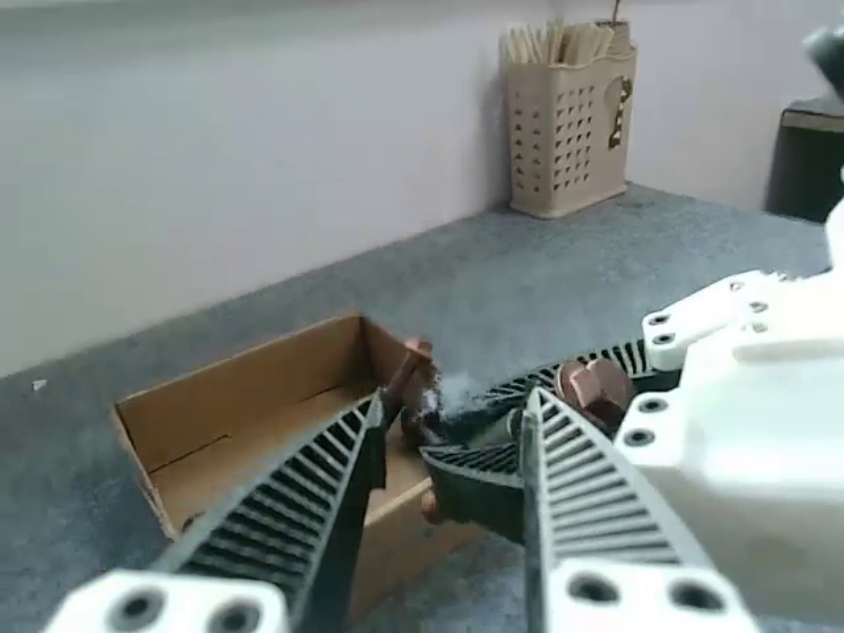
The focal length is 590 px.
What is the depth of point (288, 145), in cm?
61.4
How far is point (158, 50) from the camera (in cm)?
52.0
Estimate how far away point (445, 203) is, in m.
0.756
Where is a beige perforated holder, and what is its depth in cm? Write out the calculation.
Pixel: (570, 132)
Endpoints: (571, 66), (576, 208)
Apparent span = sqrt((576 - 571)^2 + (208 - 66)^2) = 142 px
Real span ≈ 17.9 cm
Distance = focal length * real span / apparent span = 590 * 17.9 / 142 = 74.4 cm
